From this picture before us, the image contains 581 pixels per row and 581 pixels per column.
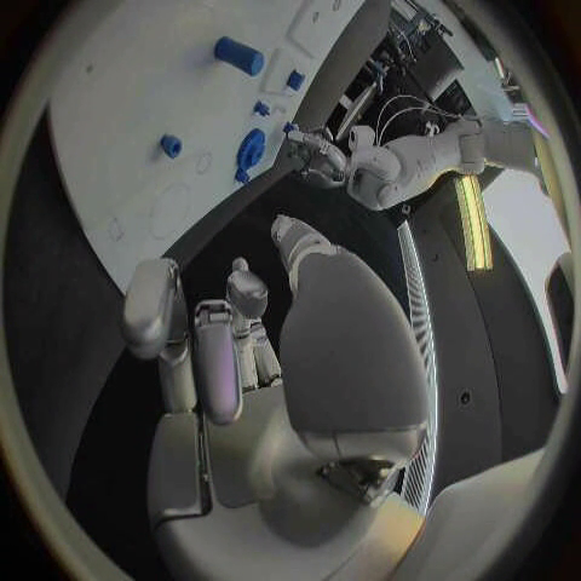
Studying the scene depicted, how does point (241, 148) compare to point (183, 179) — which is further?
point (241, 148)

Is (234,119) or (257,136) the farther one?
(257,136)

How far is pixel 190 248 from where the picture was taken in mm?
290

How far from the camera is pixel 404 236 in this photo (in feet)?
7.119

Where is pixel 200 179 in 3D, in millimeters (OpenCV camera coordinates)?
(-112, -117, 180)

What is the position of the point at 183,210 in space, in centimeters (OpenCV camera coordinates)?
(-13.7, -8.7, 18.6)

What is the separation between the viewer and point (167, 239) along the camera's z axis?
0.609 ft

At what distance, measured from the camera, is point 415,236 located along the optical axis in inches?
80.03

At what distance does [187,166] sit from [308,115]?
0.389 metres

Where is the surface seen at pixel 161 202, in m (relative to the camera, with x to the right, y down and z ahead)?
(-0.133, -0.075, 0.137)

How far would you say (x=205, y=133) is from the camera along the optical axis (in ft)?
0.436

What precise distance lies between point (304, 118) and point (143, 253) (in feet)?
1.467

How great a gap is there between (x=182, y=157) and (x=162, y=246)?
0.104 m

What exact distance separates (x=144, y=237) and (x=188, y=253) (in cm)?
15.7

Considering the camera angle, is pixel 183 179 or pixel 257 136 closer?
pixel 183 179

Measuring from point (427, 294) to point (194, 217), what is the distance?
86.13 inches

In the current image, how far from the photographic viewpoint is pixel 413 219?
2.192m

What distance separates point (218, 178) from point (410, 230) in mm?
2961

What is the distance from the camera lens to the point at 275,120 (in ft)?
0.789

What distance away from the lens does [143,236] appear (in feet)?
0.445

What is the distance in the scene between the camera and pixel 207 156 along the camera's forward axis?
16.3cm
